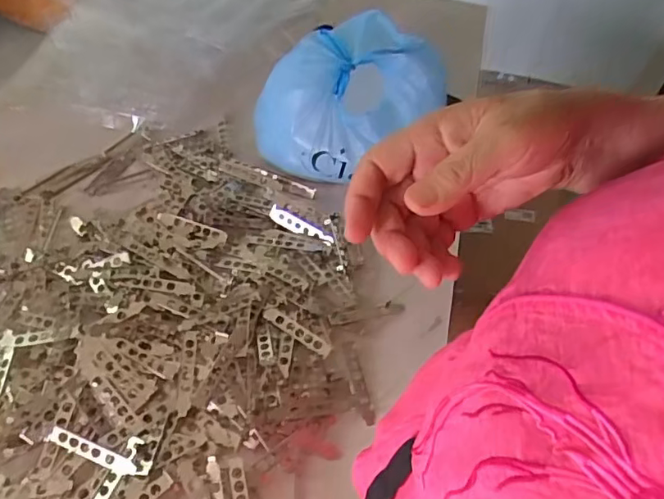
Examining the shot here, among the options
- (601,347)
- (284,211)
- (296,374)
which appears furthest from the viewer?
(284,211)

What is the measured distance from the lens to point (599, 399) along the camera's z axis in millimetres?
242

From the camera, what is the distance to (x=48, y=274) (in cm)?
81.1

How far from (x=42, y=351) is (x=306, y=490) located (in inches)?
15.63

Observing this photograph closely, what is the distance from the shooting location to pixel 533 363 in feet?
0.893

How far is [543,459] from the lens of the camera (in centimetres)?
24.2

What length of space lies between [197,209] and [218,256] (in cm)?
10.3

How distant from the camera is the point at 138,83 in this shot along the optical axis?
122.8 cm

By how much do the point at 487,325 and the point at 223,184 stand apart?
0.722m

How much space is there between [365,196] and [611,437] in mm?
172

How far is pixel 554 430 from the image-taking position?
0.246 m

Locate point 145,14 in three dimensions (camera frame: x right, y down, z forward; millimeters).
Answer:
(-358, -451, 1054)

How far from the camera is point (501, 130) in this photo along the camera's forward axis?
300mm

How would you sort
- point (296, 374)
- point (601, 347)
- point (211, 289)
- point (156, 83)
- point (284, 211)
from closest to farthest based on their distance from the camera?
point (601, 347)
point (296, 374)
point (211, 289)
point (284, 211)
point (156, 83)

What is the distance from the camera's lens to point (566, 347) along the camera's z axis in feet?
0.877

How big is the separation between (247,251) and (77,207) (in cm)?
31.0

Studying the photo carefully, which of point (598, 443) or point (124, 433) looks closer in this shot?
point (598, 443)

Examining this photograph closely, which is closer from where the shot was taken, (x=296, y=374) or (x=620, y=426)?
(x=620, y=426)

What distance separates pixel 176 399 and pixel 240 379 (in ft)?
0.283

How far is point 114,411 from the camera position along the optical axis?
0.681 metres

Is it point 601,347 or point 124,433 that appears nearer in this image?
point 601,347

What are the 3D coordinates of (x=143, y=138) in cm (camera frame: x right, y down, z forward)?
(-36.2, -21.3, 104.8)

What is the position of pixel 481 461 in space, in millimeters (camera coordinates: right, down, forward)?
(71, 100, 261)
